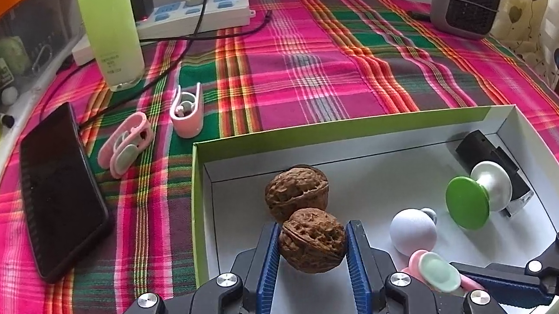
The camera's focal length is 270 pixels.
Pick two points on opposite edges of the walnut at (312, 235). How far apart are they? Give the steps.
Real span ≈ 2.9 cm
Edges: (312, 208), (312, 273)
Span in pixels = 273 - 208 = 65 px
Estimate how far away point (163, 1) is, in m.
0.371
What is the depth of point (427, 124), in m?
0.162
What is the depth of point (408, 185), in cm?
16.1
